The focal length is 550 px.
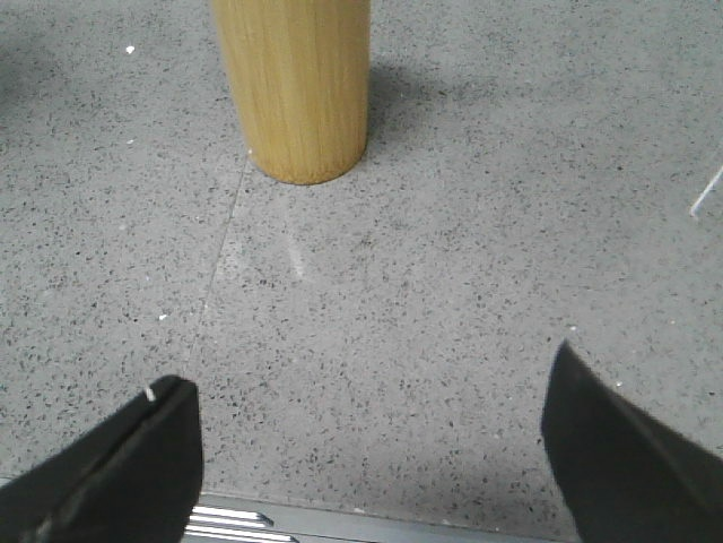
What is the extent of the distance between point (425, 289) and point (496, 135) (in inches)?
5.00

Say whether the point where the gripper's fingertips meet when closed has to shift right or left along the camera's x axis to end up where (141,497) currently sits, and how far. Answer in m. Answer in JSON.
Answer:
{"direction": "left", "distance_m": 0.038}

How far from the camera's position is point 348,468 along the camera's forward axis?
26.2 centimetres

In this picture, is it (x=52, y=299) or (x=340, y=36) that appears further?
(x=52, y=299)

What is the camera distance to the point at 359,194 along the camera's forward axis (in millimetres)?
345

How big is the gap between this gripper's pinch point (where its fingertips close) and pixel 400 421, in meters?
0.165

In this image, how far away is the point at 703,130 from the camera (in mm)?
369

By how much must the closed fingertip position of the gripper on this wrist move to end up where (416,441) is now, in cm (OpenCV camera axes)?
(2.5, 5.6, 15.2)

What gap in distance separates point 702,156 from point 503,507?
0.257 meters

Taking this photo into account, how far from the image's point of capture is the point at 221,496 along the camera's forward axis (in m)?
0.257

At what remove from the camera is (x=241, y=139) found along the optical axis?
1.213 ft

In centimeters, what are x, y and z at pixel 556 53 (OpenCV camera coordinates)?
(14.5, -15.0, 41.0)

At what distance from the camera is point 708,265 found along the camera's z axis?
0.316 meters

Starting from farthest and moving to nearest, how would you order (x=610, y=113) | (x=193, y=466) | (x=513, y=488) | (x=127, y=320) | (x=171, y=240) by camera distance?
1. (x=610, y=113)
2. (x=171, y=240)
3. (x=127, y=320)
4. (x=513, y=488)
5. (x=193, y=466)

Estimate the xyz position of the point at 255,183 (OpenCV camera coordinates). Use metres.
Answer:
(-0.064, -0.047, 0.350)

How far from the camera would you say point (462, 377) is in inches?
11.19

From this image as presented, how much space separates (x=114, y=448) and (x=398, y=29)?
1.321ft

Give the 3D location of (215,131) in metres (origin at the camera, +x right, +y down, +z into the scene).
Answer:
(-0.095, -0.085, 0.374)

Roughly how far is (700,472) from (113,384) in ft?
0.896

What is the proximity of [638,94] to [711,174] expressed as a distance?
0.249ft

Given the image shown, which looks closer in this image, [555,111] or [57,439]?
[57,439]

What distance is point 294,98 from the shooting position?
287 mm

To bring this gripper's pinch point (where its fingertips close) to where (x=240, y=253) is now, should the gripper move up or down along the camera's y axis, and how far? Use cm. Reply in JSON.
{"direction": "up", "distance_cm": 3.5}

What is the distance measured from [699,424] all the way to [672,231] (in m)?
0.113

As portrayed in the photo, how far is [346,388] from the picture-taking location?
282 mm

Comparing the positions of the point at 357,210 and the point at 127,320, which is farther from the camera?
the point at 357,210

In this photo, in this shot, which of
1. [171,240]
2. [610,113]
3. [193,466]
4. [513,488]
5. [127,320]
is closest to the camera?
[193,466]
